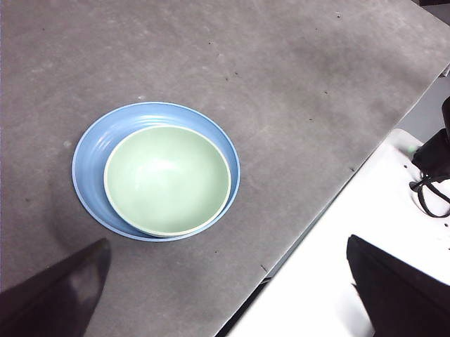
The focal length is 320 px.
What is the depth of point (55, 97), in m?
0.44
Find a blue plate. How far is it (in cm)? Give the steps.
Pixel: (111, 128)
Opposite edges: (72, 171), (240, 171)
Span in pixels = 240 − 72 = 168 px
Real span ≈ 20.2 cm
Depth = focal length × real span / span in pixels = 320 × 20.2 / 168 = 38.5 cm
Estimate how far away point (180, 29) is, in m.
0.57
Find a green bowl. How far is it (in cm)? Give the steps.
Pixel: (167, 177)
Opposite edges: (125, 138), (209, 222)
Span in pixels = √((209 − 125)² + (222 − 138)²) = 119 px
Real span ≈ 14.3 cm
Depth = focal length × real span / span in pixels = 320 × 14.3 / 119 = 38.5 cm
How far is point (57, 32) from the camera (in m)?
0.50
